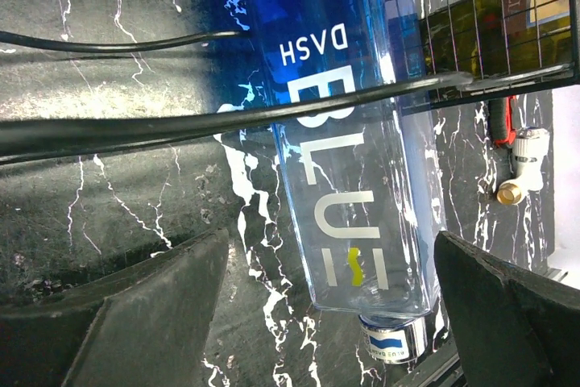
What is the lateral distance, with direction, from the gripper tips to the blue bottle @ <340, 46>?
4 millimetres to the right
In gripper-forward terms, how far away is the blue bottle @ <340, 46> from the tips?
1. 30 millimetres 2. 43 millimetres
2
